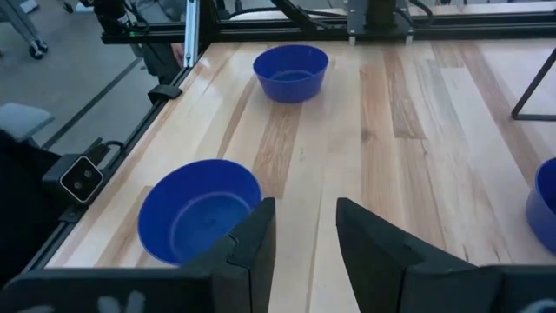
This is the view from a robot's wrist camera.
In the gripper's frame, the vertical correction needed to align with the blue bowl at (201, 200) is 102 mm down.
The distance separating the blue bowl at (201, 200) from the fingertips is 236 mm.
